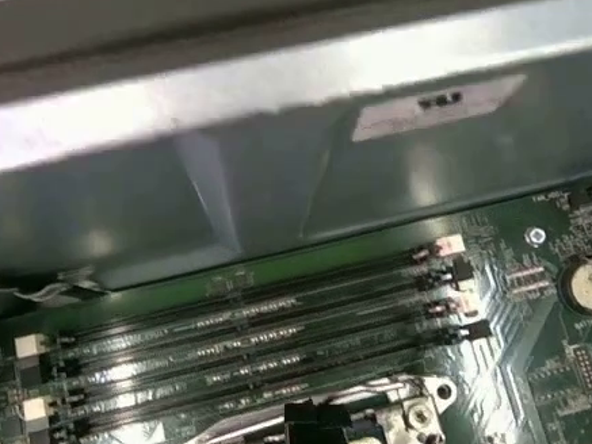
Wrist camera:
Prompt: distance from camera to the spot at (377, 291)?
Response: about 203 millimetres

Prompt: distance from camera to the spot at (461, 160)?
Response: about 144 millimetres

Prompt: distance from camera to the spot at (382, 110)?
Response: about 95 millimetres

